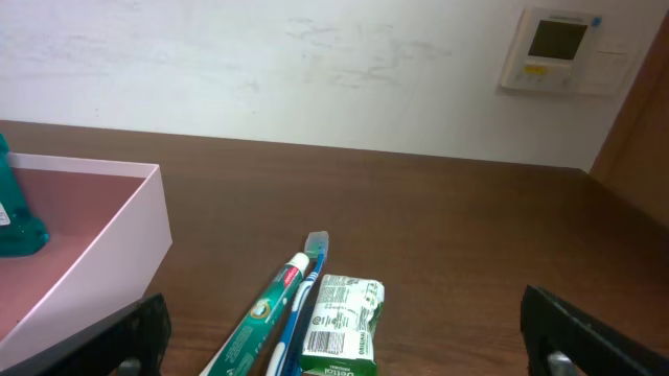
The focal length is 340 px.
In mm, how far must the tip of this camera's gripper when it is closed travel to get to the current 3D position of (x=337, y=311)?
179

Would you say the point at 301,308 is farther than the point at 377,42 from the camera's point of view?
No

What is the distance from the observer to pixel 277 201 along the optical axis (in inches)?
17.88

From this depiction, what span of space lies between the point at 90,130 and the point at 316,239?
0.484 metres

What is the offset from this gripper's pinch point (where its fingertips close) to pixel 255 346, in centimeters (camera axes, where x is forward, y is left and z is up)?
(15.7, 5.6, -8.4)

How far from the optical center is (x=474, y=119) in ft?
2.015

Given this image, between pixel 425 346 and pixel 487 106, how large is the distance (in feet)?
1.536

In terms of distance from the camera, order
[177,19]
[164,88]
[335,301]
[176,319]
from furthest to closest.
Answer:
[164,88]
[177,19]
[335,301]
[176,319]

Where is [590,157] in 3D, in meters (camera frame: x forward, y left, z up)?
(0.661, -0.509, 0.058)

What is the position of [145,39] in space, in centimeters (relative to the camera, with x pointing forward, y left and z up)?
(52.9, 29.2, 23.2)

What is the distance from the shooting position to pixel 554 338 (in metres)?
0.073

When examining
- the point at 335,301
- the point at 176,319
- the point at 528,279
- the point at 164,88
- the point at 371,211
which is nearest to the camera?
the point at 176,319

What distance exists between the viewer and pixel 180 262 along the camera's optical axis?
0.336 metres

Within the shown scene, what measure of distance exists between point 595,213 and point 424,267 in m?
0.348

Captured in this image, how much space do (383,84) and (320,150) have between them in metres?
0.158

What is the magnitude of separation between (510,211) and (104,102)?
0.683m

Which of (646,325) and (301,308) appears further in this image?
(646,325)

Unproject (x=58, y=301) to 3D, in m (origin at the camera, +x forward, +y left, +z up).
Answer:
(0.192, 0.156, -0.066)

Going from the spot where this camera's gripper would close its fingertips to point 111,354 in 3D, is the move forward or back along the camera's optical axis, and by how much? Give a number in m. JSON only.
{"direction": "back", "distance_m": 0.028}

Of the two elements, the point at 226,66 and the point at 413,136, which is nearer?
the point at 226,66

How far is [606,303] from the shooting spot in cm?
35.3

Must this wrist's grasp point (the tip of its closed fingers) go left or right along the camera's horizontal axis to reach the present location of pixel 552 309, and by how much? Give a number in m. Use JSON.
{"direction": "right", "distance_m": 0.050}

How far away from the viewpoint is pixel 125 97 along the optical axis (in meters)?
0.573

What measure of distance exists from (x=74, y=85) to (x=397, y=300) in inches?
24.11

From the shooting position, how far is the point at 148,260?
30.5 cm

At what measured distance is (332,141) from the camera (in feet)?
2.054

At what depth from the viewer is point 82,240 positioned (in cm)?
34.3
